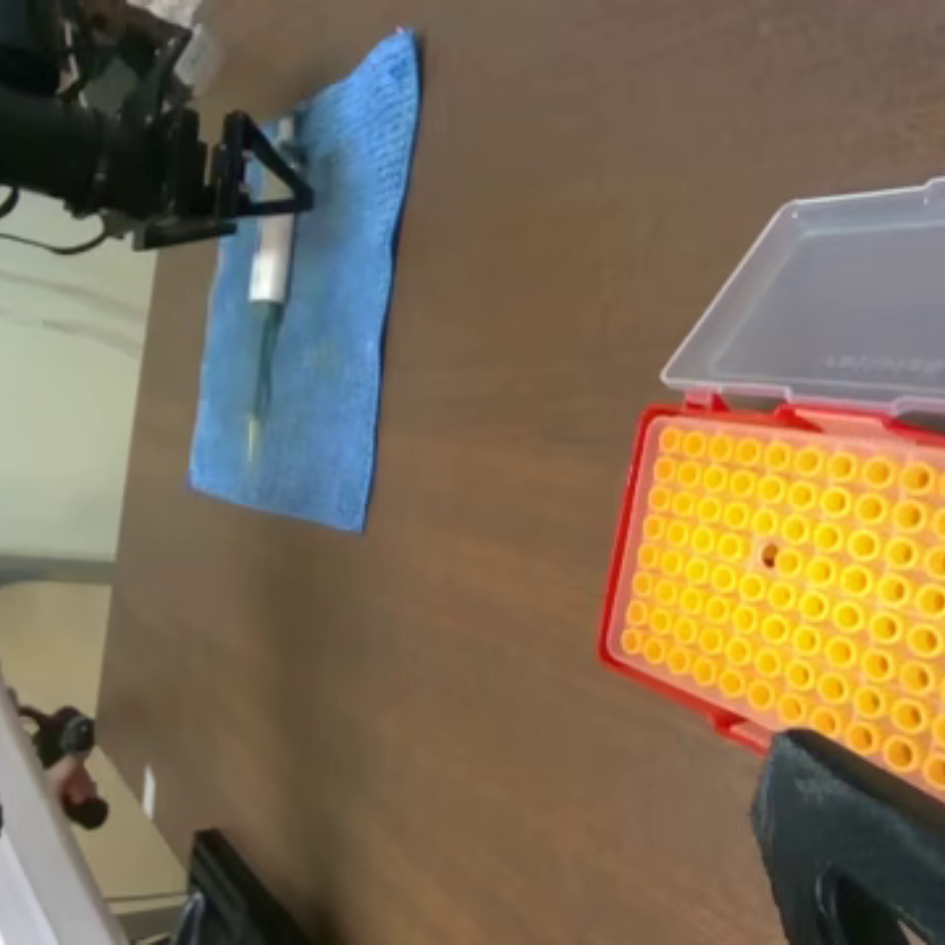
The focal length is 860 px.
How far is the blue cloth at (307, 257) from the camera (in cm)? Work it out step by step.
Real size ≈ 30.4 cm
Edge pixels: (275, 510), (329, 88)
Size in the image = √((329 - 275)² + (510 - 88)²) = 425 px
Distance = focal length · real size / size in the image = 860 · 30.4 / 425 = 61.5 cm
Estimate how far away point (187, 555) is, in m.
0.764
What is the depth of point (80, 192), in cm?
52.0
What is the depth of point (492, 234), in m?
0.442
